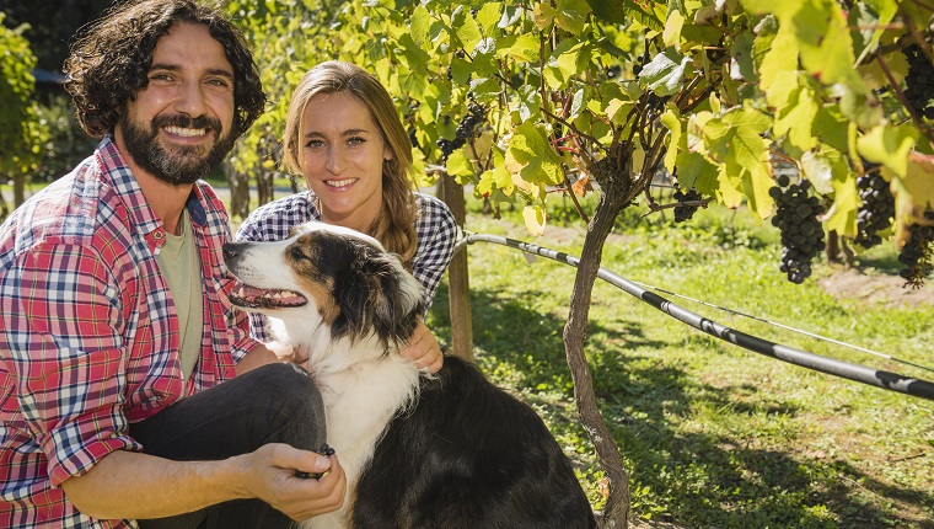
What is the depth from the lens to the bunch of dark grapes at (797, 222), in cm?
78.7
